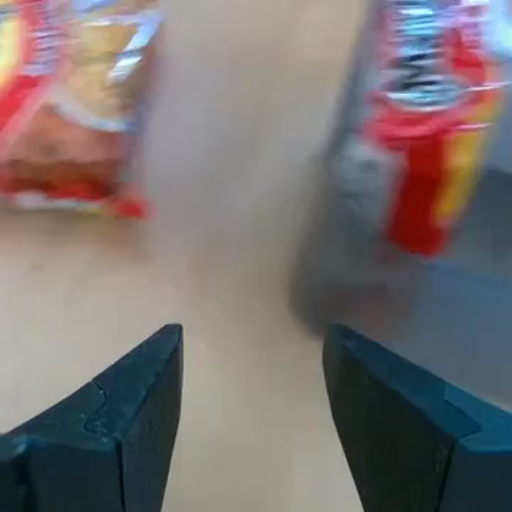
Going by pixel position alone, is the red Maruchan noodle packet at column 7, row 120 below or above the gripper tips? Above.
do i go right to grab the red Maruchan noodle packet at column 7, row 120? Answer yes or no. No.
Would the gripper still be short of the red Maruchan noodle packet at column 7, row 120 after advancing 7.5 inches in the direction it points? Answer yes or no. No.
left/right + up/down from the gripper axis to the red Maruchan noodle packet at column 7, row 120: 3.5 inches left, 1.8 inches up.
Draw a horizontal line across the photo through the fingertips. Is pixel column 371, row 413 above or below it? Below.
